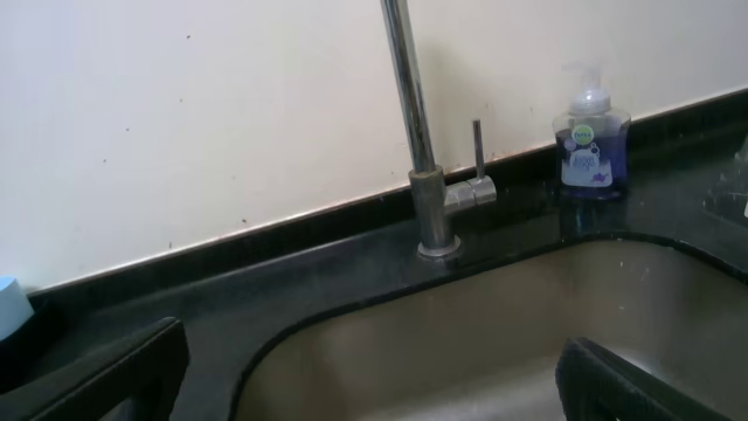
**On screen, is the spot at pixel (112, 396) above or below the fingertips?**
In the photo, the spot at pixel (112, 396) is below the fingertips.

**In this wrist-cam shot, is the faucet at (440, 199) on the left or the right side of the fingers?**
Should be right.

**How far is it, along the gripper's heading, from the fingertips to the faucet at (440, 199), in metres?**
0.310 m from the fingertips.

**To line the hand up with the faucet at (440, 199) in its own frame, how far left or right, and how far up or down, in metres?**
The gripper should go 0.068 m to the right and 0.109 m down.

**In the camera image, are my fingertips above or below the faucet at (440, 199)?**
The fingertips appear below the faucet at (440, 199) in the camera image.

